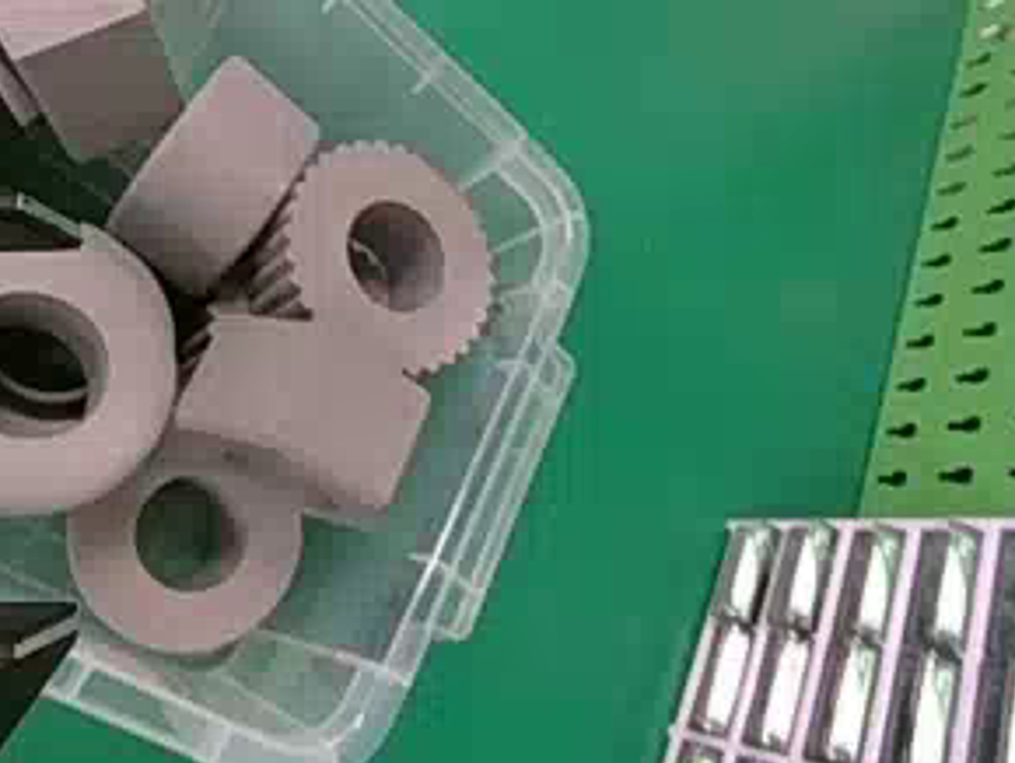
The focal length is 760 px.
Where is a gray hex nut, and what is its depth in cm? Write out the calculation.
Pixel: (302, 397)
Endpoints: (196, 370), (407, 455)
Span in pixels = sqrt((407 - 196)^2 + (455 - 370)^2) = 227 px
Actual span: about 8.4 cm
Distance = focal length * actual span / span in pixels = 760 * 8.4 / 227 = 28.1 cm
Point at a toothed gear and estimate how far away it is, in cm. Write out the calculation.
Pixel: (372, 253)
Endpoints: (280, 211), (488, 293)
Span in pixels = sqrt((488 - 280)^2 + (293 - 211)^2) = 224 px
Actual span: about 10.3 cm
Distance = focal length * actual span / span in pixels = 760 * 10.3 / 224 = 34.9 cm
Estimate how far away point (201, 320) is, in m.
0.350
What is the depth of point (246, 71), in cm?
31.7
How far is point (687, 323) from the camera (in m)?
0.590
